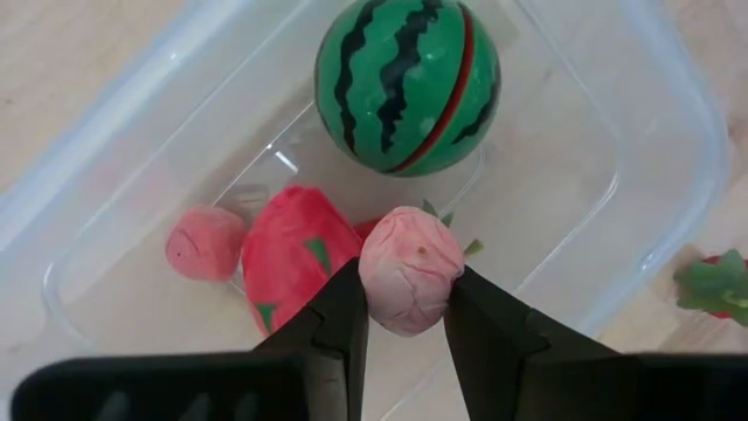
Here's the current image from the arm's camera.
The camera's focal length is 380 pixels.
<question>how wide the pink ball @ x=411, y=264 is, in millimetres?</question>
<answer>Approx. 22 millimetres</answer>
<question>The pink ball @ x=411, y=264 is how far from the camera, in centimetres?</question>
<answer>Approx. 8.4 centimetres</answer>
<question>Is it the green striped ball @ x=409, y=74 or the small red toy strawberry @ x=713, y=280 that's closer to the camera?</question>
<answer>The green striped ball</answer>
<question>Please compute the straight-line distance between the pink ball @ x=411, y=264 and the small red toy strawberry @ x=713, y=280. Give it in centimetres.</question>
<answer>Approx. 19.8 centimetres</answer>
